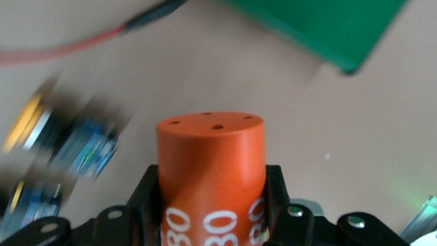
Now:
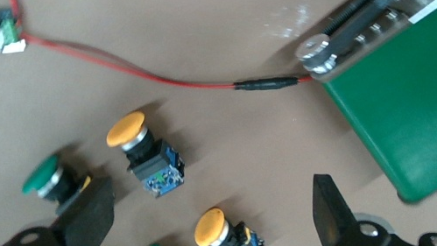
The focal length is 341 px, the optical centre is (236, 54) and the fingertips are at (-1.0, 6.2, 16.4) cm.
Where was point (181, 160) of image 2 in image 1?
[113, 125]
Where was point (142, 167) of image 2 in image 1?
[62, 153]
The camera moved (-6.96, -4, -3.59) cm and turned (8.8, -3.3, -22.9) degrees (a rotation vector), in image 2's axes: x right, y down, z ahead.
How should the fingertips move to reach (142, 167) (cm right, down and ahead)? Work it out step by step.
Match in image 1: (62, 153)
Lens distortion: small
Corrected for the turn = (62, 153) rotated by (-8.8, 3.3, 22.9) degrees = (44, 133)
Parallax in x = 44 - 142 = -98 px
Pixels from centre = 44 - 236 = -192 px
Depth = (focal length × move right - pixels from centre × move ahead) / parallax = (341 × (-6.96) - (-192) × (-3.59)) / (-98) = (-2373.36 - 689.28) / (-98) = -3062.64 / (-98) = 31.3 cm
Right of the camera = (x - centre x) × depth / focal length = (142 - 236) × 31.3 / 341 = -8.6 cm
Down from the camera = (y - centre y) × depth / focal length = (167 - 54) × 31.3 / 341 = 10.4 cm
Offset = (right, down, depth) - fingertips = (-8.6, 10.4, 31.3) - (-1.0, 6.2, 16.4) = (-7.6, 4.2, 14.9) cm
Would closing now pinch that exact spot? no
